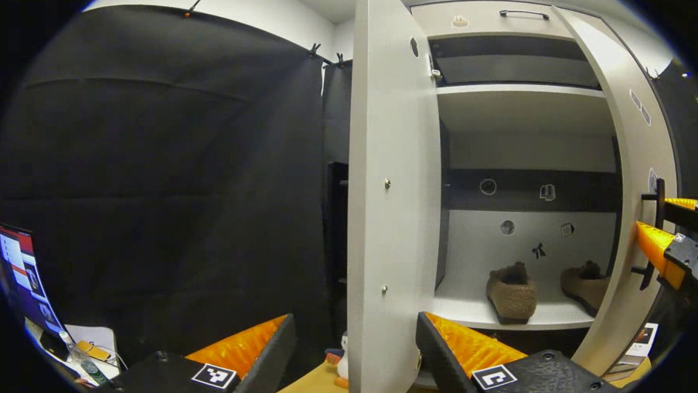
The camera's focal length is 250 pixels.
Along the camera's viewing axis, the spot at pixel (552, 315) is 27 centimetres out.
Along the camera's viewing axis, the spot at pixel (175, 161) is 56 centimetres out.
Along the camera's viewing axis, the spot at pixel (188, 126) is 59 centimetres out.
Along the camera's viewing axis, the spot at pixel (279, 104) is 89 centimetres out.
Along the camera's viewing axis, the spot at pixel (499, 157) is 53 centimetres out.
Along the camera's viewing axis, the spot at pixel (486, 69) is 48 centimetres out.
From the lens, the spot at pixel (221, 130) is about 69 centimetres away.
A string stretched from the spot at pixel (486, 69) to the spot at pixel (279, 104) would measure 74 centimetres.
